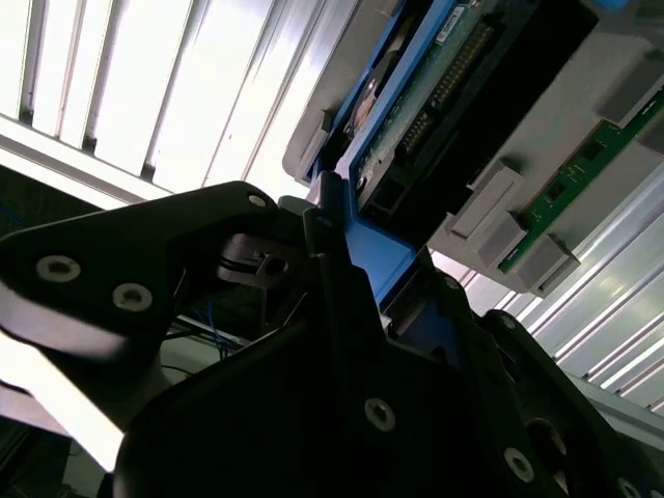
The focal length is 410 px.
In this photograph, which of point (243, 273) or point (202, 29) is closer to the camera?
point (243, 273)

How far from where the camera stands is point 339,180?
14.1cm

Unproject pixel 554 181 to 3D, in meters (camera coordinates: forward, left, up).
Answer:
(0.254, -0.139, 0.041)

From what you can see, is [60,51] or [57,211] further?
[57,211]

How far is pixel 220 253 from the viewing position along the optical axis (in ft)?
0.34

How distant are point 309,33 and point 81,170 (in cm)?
17.9

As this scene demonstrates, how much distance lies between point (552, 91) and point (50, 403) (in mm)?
262

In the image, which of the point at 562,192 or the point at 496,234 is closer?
the point at 562,192

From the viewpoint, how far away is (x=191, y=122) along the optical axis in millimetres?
257

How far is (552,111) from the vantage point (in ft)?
0.77

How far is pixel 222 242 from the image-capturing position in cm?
10.0

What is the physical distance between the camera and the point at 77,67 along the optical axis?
24.2 cm

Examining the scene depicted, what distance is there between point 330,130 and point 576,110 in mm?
142

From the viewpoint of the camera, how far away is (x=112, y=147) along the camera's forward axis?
267 mm

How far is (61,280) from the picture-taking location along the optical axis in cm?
6.5

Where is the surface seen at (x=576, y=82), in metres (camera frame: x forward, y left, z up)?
(0.226, -0.137, 0.092)

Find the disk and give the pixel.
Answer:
(414, 114)

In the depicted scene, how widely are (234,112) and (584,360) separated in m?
0.34
